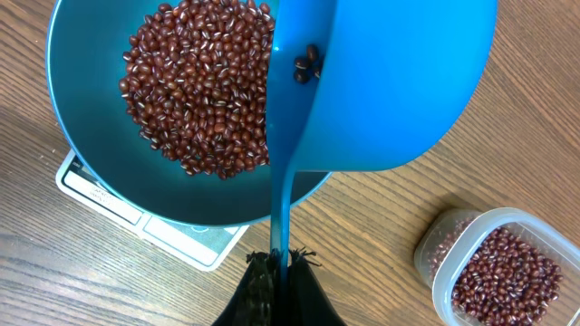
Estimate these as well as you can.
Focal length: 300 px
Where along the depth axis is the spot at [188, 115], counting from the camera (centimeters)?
20.2

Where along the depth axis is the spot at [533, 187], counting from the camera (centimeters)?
32.2

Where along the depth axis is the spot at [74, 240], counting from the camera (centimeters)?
25.6

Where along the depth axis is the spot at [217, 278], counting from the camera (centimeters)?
28.2

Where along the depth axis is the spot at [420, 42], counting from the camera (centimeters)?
7.0

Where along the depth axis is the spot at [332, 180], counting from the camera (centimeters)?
28.4

